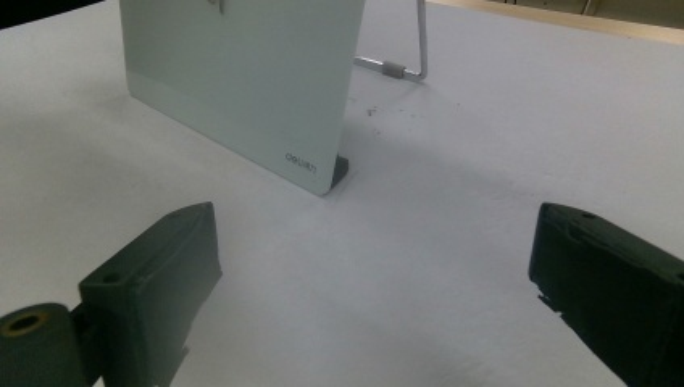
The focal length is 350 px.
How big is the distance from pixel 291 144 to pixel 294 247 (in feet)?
0.20

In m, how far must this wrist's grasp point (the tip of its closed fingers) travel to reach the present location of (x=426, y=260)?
0.06

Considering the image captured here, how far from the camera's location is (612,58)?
0.29m

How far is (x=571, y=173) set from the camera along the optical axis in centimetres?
20.0

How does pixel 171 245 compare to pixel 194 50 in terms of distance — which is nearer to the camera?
pixel 171 245

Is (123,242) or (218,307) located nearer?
(218,307)

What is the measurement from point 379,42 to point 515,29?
136 millimetres

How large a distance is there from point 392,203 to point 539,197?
0.258ft

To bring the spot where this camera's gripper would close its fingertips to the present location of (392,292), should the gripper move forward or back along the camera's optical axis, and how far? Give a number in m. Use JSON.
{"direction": "forward", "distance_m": 0.037}

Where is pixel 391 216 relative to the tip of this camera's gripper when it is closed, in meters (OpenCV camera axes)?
(0.017, 0.006, 0.069)

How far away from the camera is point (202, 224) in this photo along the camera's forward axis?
80 millimetres

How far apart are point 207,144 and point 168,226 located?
6.71 inches

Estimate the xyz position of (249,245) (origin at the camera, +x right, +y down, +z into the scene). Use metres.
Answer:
(-0.045, 0.026, 0.171)

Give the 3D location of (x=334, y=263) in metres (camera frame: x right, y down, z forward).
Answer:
(-0.003, 0.033, 0.162)

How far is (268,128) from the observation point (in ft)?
0.66

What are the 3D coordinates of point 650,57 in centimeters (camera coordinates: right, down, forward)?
(25.9, -11.4, 29.2)

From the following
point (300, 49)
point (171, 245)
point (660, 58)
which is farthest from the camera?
point (660, 58)

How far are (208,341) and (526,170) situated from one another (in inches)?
7.36

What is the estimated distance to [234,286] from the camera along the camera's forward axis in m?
0.15

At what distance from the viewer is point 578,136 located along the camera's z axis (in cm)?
22.4

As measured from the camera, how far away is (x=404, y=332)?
0.14 meters

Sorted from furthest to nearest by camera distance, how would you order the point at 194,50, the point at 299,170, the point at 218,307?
the point at 194,50
the point at 299,170
the point at 218,307

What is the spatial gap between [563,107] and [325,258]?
208 millimetres

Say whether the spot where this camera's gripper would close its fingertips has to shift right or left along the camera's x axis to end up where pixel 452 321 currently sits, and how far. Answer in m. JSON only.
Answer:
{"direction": "right", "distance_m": 0.035}

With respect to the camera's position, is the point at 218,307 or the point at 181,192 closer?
the point at 218,307

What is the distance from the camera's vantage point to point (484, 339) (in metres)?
0.13

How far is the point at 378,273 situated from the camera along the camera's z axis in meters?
0.16
